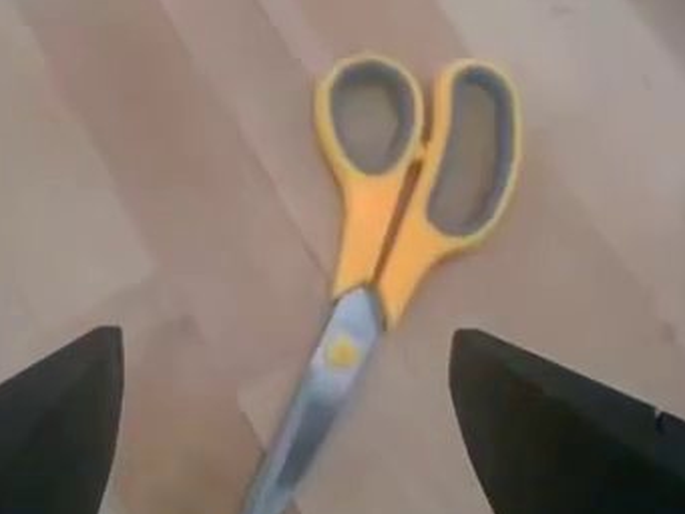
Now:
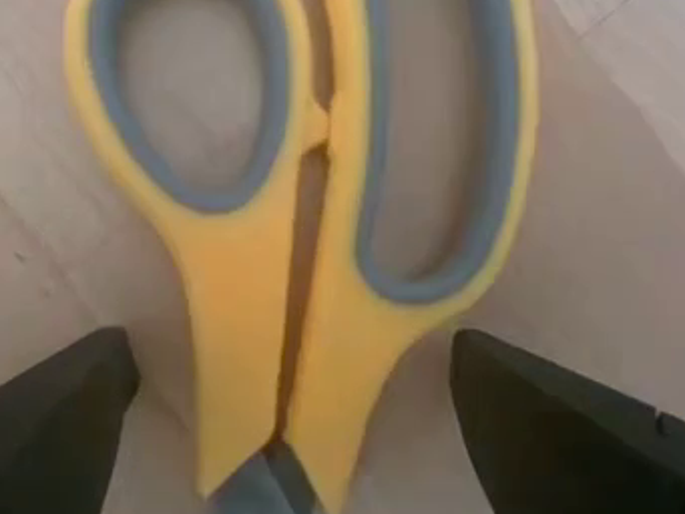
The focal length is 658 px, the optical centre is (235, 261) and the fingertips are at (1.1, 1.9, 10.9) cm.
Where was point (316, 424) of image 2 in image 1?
[392, 280]
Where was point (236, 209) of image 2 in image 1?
[377, 174]
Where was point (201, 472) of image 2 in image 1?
[332, 285]
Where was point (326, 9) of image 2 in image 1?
[432, 105]
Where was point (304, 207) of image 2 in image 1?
[405, 188]
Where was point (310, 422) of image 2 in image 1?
[389, 279]
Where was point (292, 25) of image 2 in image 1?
[417, 103]
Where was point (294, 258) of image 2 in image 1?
[396, 207]
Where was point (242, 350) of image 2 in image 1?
[358, 231]
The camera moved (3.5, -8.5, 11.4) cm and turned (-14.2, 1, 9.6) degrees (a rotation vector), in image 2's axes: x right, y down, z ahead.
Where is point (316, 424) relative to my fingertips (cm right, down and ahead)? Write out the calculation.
Match in image 1: (392, 280)
Lens distortion: small
Without the rotation = (392, 280) rotated by (14.2, -1, -9.6) degrees = (371, 89)
Shift in y = 89 - 424 = -335 px
Pixels from centre = 89 - 261 = -172 px
Depth = (focal length · move down - pixels from centre · move ahead) / shift = (658 · (-8.5) - (-172) · 11.4) / (-335) = (-5593 - (-1960.8)) / (-335) = -3632.2 / (-335) = 10.8 cm
Right of the camera = (x - centre x) · depth / focal length = (316 - 235) · 10.8 / 658 = 1.3 cm
Down from the camera = (y - centre y) · depth / focal length = (424 - 261) · 10.8 / 658 = 2.7 cm
Offset = (right, down, depth) - fingertips = (1.3, 2.7, 10.8) - (1.1, 1.9, 10.9) = (0.2, 0.8, -0.1) cm
Is that point where the fingertips would close? yes
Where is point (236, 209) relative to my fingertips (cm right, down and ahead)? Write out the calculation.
Match in image 1: (377, 174)
Lens distortion: small
Without the rotation = (377, 174) rotated by (14.2, -1, -9.6) degrees = (343, -24)
Shift in y = -24 - 209 = -233 px
Pixels from centre = -24 - 261 = -285 px
Depth = (focal length · move down - pixels from centre · move ahead) / shift = (658 · (-8.5) - (-285) · 11.4) / (-233) = (-5593 - (-3249)) / (-233) = -2344 / (-233) = 10.1 cm
Right of the camera = (x - centre x) · depth / focal length = (236 - 235) · 10.1 / 658 = 0.0 cm
Down from the camera = (y - centre y) · depth / focal length = (209 - 261) · 10.1 / 658 = -0.8 cm
Offset = (right, down, depth) - fingertips = (0.0, -0.8, 10.1) - (1.1, 1.9, 10.9) = (-1.1, -2.7, -0.8) cm
Is that point where the fingertips would close? no
